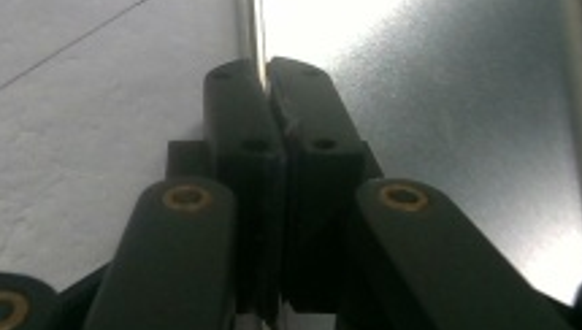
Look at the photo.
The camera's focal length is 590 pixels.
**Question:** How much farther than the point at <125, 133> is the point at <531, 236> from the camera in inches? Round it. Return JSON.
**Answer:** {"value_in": 1}

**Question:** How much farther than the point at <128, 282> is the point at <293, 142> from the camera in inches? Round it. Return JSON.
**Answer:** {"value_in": 1}

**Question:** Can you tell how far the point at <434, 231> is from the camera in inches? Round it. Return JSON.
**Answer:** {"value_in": 3}

